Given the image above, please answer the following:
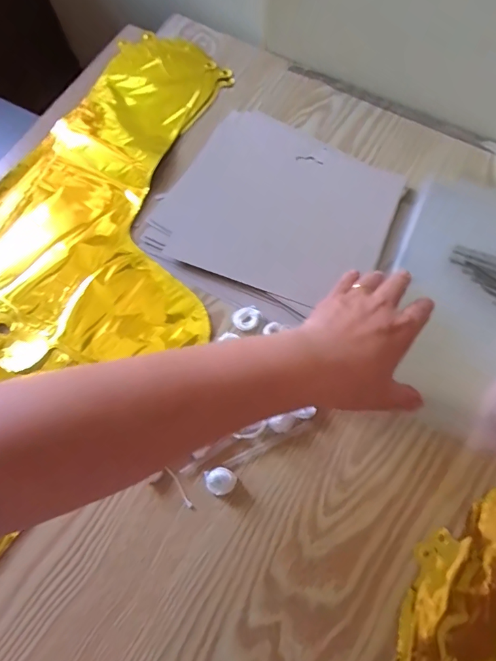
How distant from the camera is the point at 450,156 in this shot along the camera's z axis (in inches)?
16.93

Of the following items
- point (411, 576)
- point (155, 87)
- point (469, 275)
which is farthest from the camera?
point (155, 87)

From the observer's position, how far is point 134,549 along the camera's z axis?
1.039ft

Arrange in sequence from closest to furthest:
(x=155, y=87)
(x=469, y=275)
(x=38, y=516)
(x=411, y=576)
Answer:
(x=38, y=516)
(x=411, y=576)
(x=469, y=275)
(x=155, y=87)

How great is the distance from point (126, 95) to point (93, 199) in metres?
0.127

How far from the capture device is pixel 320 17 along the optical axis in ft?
1.637

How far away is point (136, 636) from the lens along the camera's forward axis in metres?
0.296

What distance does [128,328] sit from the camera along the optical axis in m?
0.382

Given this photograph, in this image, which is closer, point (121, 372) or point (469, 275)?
point (121, 372)

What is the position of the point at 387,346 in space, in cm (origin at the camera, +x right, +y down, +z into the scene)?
(9.5, 1.1, 28.2)

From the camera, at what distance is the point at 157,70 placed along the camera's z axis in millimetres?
493

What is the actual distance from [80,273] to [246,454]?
9.16 inches

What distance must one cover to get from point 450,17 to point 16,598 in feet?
2.598

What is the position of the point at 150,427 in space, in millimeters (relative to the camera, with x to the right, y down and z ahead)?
(-52, 52, 221)

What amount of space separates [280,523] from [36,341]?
0.877 feet

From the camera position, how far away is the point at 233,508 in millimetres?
322

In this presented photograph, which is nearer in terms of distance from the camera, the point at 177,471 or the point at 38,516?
the point at 38,516

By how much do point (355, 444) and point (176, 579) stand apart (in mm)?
169

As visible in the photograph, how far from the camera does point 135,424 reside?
0.215 m

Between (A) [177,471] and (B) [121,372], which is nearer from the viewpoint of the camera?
(B) [121,372]

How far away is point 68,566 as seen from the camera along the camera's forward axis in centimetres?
31.6

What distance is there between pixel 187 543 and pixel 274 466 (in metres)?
0.087

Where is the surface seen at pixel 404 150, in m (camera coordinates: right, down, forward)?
(0.166, -0.190, 0.438)
